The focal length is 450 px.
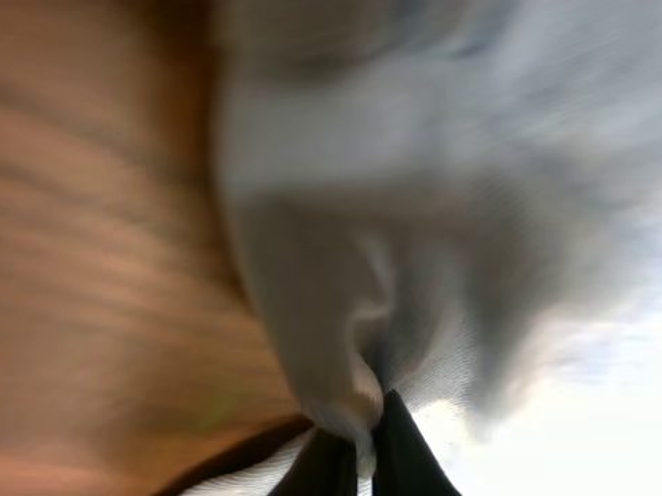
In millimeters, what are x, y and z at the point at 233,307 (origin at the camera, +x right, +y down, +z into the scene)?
(-16, 10, 77)

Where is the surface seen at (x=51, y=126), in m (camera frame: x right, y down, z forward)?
(-0.031, -0.014, 0.053)

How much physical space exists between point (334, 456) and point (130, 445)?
0.222ft

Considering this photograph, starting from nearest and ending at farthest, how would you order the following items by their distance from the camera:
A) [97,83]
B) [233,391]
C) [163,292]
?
[97,83] < [163,292] < [233,391]

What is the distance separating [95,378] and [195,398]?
0.062ft

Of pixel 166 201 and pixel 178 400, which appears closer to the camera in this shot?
pixel 166 201

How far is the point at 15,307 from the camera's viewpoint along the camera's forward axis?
7.4 cm

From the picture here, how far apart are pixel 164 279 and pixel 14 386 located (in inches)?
1.77

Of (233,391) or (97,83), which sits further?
(233,391)

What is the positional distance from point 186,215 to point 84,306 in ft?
0.083

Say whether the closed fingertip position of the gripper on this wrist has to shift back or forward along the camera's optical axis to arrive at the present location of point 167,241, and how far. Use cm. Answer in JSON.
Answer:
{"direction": "back", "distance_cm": 2.9}

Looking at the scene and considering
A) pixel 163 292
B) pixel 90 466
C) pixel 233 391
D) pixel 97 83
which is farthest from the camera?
pixel 90 466

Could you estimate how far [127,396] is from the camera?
3.66 inches

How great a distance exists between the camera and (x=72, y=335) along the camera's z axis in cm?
7.9

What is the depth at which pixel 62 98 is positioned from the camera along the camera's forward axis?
50mm

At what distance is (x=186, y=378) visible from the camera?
0.089 meters

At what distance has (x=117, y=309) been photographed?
2.93 inches

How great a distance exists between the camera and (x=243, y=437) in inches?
4.27

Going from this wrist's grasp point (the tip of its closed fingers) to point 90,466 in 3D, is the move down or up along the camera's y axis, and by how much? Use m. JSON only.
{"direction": "down", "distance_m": 0.021}

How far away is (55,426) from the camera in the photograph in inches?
3.97

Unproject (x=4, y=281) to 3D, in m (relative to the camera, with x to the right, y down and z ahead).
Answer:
(-0.048, 0.005, 0.070)

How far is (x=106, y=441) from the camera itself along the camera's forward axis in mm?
107

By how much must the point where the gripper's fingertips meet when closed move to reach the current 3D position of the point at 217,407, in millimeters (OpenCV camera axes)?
(-31, 0, 3)

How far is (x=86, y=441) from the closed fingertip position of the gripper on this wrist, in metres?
0.065

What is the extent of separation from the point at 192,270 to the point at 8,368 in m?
0.044

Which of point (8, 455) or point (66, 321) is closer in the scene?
point (66, 321)
